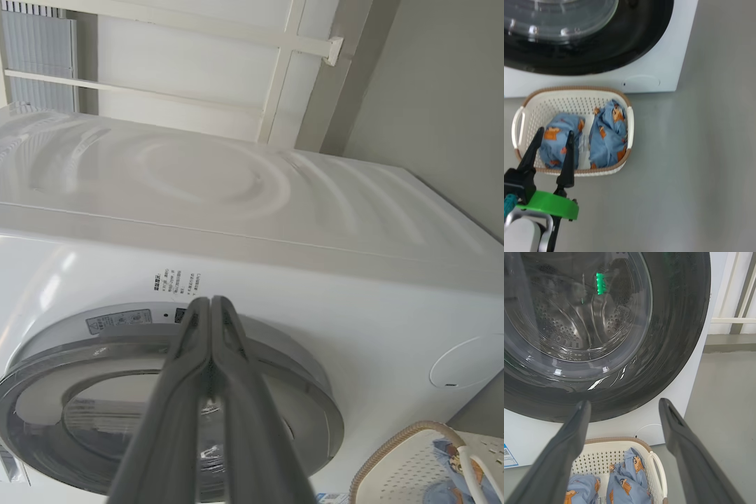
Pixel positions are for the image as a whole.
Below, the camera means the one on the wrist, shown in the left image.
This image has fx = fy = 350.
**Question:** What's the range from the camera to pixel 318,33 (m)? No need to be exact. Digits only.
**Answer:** 0.99

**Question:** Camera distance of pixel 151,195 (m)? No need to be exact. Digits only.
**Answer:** 0.39

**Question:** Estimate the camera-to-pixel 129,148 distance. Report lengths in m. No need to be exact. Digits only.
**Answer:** 0.49

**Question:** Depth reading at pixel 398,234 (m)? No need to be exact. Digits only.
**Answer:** 0.46

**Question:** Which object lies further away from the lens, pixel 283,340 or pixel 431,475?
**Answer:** pixel 431,475

